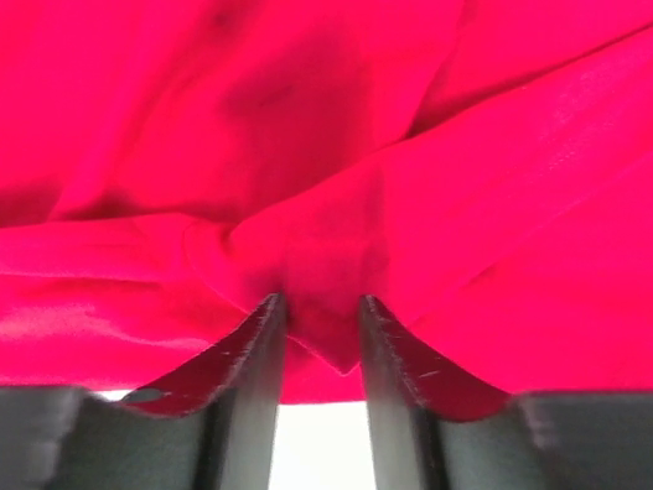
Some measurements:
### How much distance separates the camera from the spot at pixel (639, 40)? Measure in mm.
I'd estimate 134 millimeters.

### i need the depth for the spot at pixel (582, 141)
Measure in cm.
It's about 14.4 centimeters away.

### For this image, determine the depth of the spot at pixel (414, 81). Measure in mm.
That's 141 millimeters.

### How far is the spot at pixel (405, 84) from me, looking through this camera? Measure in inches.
About 5.6 inches from the camera.

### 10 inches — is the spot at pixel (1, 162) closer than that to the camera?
Yes.

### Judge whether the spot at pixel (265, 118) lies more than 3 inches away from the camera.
Yes.

